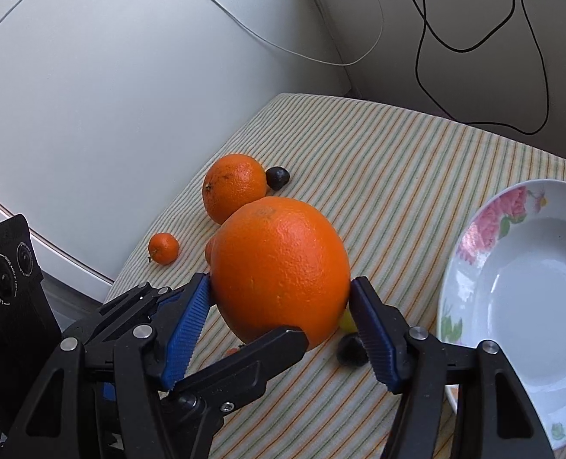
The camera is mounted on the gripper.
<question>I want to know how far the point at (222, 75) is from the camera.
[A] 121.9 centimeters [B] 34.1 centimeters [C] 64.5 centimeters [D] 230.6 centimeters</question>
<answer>[B]</answer>
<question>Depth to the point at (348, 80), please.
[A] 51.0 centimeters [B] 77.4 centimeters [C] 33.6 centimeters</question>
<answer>[A]</answer>
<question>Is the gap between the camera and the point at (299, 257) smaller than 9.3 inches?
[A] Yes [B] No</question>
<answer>[A]</answer>
